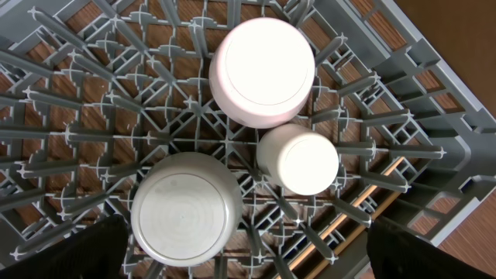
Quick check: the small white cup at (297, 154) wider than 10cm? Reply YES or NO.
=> NO
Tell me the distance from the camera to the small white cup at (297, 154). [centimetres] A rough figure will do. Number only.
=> 22
